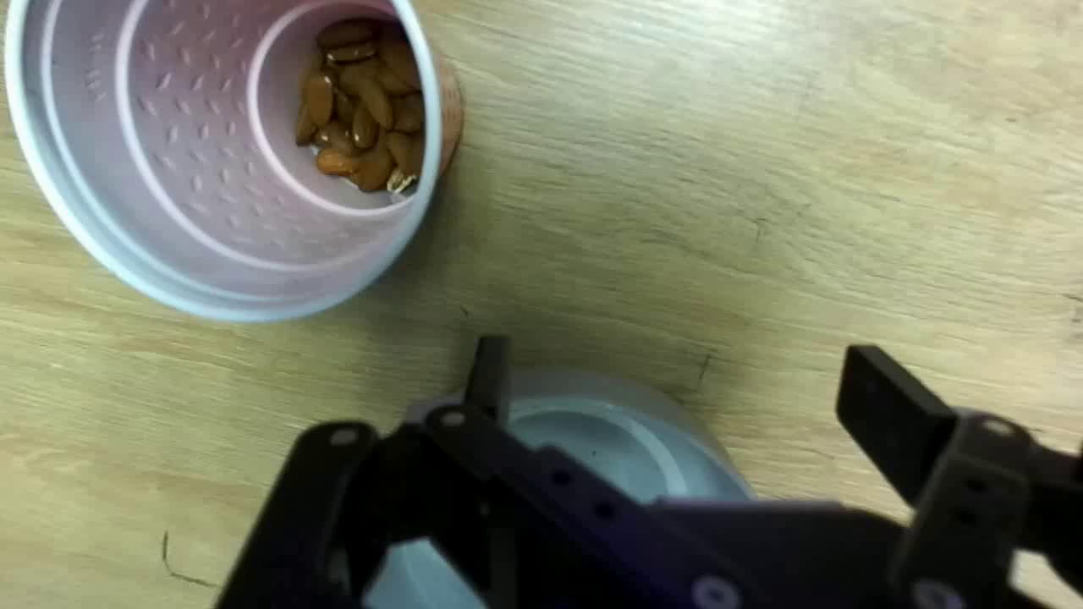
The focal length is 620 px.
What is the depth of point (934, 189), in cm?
24.2
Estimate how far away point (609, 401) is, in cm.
23.7
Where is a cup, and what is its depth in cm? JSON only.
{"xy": [187, 170], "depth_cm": 17.6}
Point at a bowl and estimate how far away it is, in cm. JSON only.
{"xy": [609, 449], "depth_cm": 26.3}
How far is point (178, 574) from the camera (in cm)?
31.3
